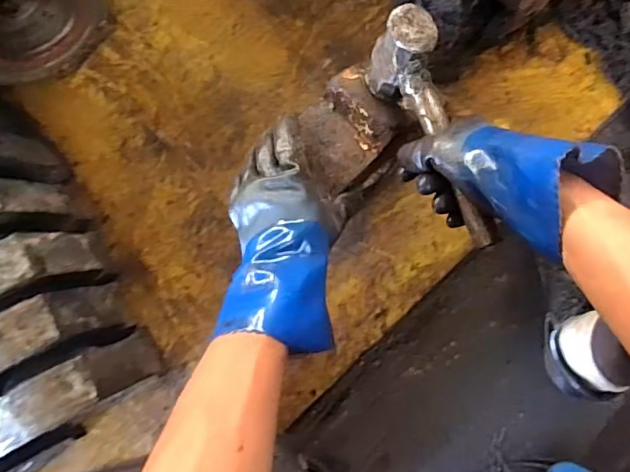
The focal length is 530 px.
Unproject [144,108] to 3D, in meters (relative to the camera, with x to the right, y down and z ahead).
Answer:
(-0.259, -0.200, 0.827)

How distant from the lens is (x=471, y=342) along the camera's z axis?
0.72 metres

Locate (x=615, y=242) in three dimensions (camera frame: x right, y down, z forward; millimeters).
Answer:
(195, 4, 323)

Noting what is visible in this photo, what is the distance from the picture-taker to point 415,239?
2.400ft

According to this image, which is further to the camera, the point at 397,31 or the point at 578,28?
the point at 578,28

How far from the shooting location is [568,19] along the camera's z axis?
0.67m

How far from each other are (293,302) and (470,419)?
421 mm

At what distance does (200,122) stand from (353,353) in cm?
40.7

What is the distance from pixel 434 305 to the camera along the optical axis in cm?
73.2

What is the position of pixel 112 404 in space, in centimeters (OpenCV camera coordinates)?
(-28.7, 23.9, 82.9)

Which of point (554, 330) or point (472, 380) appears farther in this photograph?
point (472, 380)

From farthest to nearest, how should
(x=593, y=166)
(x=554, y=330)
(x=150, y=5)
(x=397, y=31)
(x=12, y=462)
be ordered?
(x=150, y=5)
(x=12, y=462)
(x=554, y=330)
(x=397, y=31)
(x=593, y=166)

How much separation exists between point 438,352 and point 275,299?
1.217 feet

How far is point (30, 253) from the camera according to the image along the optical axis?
27.22 inches

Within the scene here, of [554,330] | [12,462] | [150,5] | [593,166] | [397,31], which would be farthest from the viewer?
[150,5]

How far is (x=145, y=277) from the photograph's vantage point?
832 mm

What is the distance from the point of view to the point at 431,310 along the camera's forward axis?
73.3 centimetres

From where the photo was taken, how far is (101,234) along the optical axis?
84.0 cm

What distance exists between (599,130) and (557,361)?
1.026 ft

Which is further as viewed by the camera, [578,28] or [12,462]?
[12,462]

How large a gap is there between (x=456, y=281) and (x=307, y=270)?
12.81 inches

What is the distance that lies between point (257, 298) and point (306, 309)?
0.140ft

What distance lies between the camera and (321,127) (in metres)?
0.54
